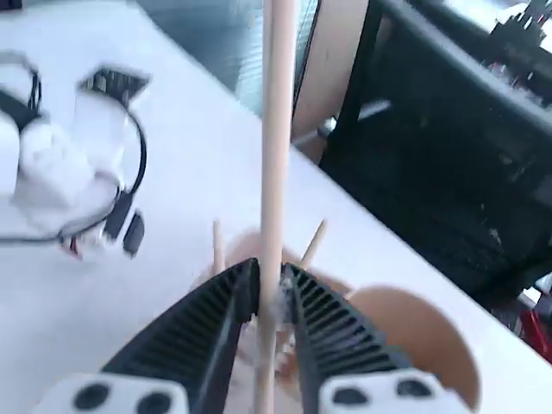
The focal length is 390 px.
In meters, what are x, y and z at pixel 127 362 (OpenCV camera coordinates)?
(-0.031, 0.035, 0.085)

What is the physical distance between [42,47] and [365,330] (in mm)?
624

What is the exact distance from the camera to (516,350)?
17.47 inches

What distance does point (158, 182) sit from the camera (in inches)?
18.03

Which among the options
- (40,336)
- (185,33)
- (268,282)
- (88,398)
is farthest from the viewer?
(185,33)

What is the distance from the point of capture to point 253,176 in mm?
509

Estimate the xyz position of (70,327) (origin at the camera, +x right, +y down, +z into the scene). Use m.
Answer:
(-0.167, 0.105, 0.327)

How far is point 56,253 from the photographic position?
1.200 feet

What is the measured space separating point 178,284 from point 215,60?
34.42 inches

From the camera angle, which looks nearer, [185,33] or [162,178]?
[162,178]

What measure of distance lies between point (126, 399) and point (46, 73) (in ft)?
1.845

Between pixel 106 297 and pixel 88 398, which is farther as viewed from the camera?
pixel 106 297

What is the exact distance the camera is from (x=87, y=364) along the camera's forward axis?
1.025ft

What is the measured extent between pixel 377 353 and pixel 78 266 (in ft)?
1.127

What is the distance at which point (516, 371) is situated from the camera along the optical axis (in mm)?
427

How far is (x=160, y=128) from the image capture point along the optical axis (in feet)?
1.696

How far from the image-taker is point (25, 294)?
33.4 centimetres
